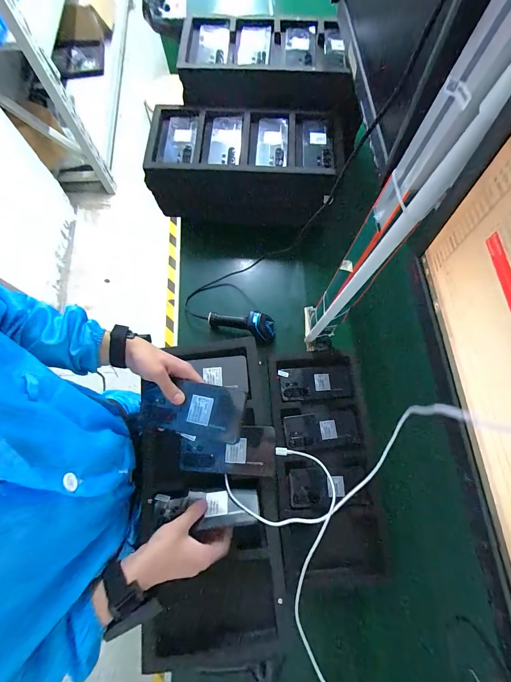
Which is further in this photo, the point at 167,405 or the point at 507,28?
the point at 167,405

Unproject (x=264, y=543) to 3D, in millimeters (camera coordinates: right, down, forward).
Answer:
(15, 330, 469)

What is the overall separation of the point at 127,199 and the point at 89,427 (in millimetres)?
1823

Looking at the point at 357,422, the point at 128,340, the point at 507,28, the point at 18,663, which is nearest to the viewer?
the point at 507,28

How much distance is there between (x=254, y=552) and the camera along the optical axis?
0.461m

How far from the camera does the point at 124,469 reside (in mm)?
417

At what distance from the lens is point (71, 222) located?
5.388 feet

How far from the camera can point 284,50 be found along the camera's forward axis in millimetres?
811

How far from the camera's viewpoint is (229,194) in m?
0.772

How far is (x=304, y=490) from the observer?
645mm

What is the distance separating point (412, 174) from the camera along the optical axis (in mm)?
291

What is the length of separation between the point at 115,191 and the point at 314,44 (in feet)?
4.556

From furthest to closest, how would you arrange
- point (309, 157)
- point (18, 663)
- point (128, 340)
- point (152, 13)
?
point (152, 13)
point (309, 157)
point (128, 340)
point (18, 663)

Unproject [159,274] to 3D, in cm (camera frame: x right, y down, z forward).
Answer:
(-55.1, -38.5, 165.6)

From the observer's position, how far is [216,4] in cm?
149.8

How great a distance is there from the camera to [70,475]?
313 millimetres

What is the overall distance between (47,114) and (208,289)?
1.464 metres

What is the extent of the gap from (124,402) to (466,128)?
2.083ft

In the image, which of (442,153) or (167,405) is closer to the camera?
(442,153)

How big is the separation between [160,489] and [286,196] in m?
0.727

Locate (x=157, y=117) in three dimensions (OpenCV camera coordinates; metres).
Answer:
(-0.252, -0.575, 0.742)

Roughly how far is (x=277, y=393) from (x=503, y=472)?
1.651 ft
